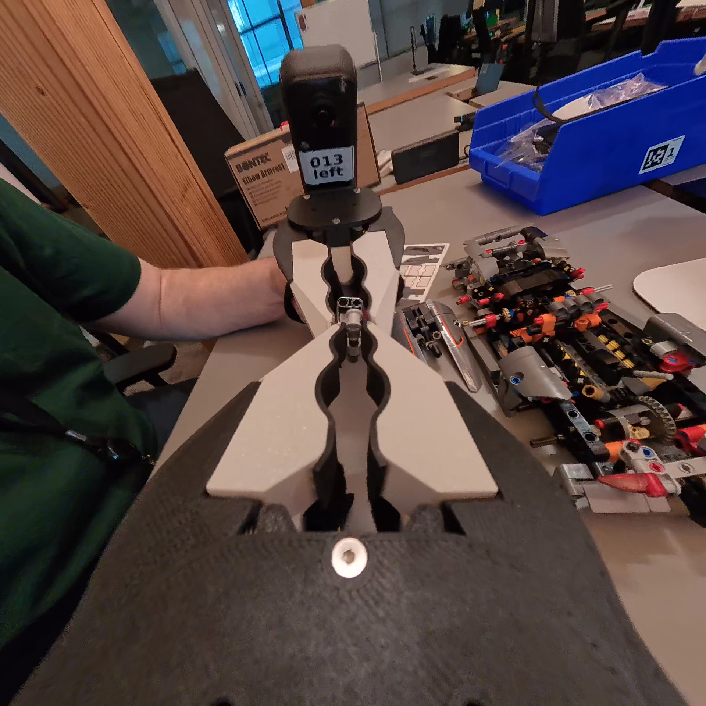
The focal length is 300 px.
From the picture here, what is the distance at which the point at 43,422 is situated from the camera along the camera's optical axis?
23.4cm

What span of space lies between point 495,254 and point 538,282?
9.3cm

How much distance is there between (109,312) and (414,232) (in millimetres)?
425

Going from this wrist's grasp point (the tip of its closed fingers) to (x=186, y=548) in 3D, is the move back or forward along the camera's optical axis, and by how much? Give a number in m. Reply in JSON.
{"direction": "back", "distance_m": 0.099}

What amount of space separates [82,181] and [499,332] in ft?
2.40

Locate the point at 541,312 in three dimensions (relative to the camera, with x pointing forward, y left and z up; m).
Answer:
(0.244, -0.155, 0.033)

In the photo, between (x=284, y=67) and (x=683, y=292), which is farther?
(x=683, y=292)

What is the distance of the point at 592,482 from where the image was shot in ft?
0.50

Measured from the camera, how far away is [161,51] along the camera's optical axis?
133.06 inches

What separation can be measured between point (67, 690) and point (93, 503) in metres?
0.29

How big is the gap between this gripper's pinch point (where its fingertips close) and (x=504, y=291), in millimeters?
174

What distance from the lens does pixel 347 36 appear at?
338.4cm

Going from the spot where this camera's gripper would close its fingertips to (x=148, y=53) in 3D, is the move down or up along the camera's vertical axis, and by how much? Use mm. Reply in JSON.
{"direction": "up", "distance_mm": 3310}

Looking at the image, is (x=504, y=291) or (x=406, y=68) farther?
(x=406, y=68)

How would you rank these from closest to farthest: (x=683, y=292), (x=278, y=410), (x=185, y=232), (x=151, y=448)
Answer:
(x=278, y=410), (x=683, y=292), (x=151, y=448), (x=185, y=232)

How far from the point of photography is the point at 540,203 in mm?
383

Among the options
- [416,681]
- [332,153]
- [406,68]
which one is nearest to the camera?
[416,681]

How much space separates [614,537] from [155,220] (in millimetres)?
760

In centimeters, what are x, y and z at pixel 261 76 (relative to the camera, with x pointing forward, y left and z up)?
(483.9, 149.9, 452.0)

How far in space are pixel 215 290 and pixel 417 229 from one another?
0.32 metres

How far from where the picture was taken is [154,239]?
60.4 cm

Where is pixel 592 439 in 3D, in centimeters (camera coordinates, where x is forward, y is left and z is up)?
(17.3, -14.0, -5.1)

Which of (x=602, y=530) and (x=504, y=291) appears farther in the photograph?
(x=504, y=291)

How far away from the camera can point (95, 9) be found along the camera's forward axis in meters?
0.47

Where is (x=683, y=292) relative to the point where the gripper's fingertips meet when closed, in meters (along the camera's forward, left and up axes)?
(0.097, -0.277, 0.036)

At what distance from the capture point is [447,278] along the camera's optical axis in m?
0.36

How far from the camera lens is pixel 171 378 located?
157.5cm
